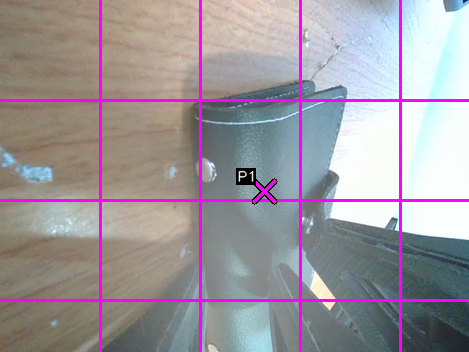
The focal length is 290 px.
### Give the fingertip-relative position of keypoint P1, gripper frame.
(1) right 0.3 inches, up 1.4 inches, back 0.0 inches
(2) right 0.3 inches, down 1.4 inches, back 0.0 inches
1

